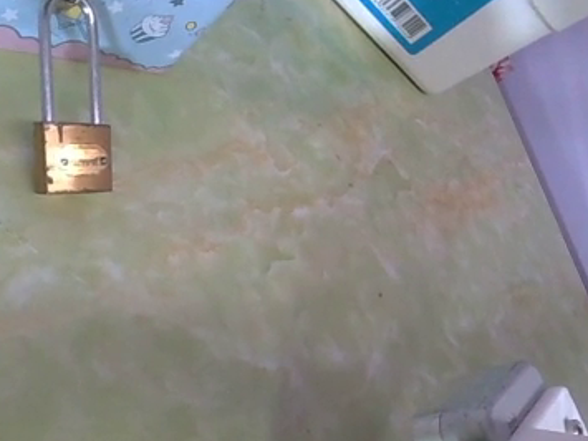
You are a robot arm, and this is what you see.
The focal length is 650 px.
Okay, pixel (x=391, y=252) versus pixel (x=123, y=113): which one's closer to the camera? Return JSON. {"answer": "pixel (x=123, y=113)"}
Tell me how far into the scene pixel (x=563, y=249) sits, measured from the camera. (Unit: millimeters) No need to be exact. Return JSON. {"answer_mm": 642}
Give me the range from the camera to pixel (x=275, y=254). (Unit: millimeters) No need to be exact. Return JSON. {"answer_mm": 324}
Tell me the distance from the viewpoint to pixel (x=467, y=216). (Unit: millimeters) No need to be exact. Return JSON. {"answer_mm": 512}
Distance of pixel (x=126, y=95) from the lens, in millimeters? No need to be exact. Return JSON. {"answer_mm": 298}
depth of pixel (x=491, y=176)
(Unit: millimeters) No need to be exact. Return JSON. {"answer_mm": 584}
